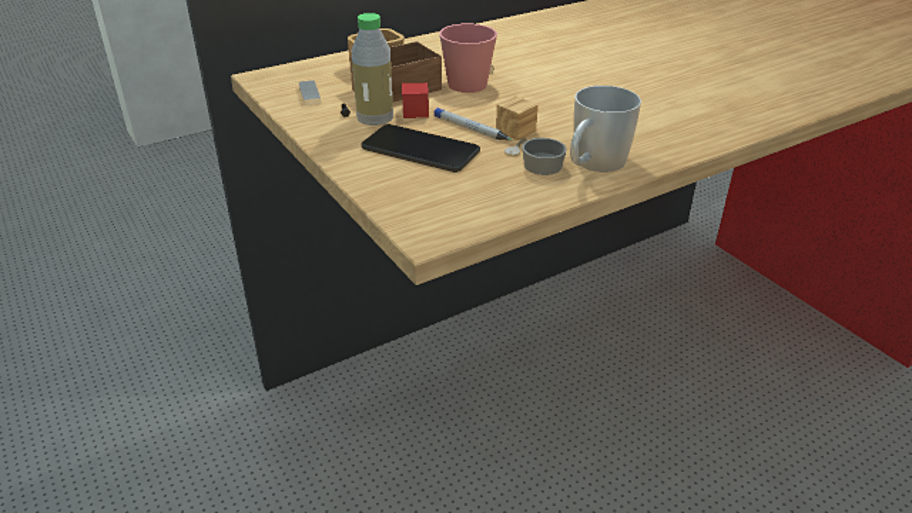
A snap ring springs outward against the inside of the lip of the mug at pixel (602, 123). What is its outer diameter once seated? about 0.079 metres
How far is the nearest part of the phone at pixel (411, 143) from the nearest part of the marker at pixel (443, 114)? about 0.035 metres
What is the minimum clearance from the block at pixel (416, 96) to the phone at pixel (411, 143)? about 0.038 metres
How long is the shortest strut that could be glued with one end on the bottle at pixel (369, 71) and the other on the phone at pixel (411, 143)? about 0.016 metres
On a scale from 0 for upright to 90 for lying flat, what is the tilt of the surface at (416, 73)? about 0°
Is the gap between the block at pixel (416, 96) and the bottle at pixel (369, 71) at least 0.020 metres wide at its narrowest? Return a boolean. false
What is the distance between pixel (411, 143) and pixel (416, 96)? about 0.099 metres
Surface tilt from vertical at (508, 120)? about 0°
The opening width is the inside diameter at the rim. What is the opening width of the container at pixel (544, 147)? about 0.052 metres
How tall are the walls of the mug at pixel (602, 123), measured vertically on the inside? about 0.079 metres
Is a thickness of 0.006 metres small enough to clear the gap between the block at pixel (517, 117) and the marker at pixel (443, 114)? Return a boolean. true
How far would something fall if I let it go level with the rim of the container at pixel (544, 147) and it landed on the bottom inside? about 0.019 metres
